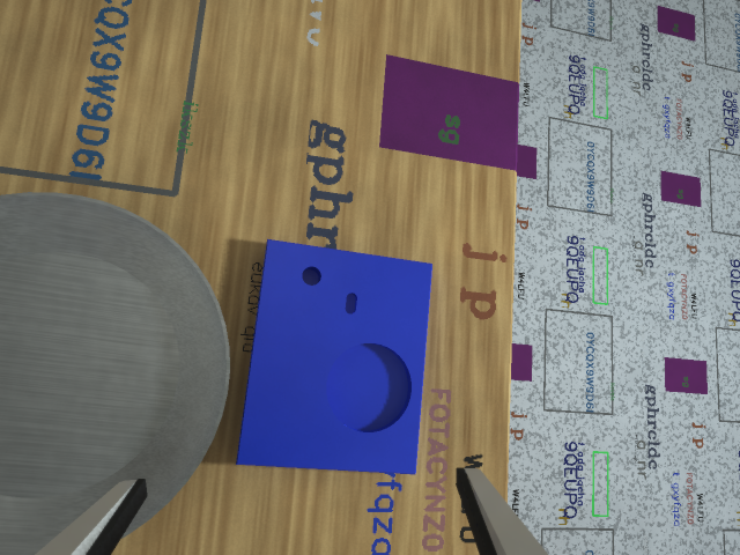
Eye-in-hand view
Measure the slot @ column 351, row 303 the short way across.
0.5cm
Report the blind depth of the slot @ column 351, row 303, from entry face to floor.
0.3cm
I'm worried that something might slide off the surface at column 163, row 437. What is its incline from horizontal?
30 deg
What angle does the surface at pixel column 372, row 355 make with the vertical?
90 deg
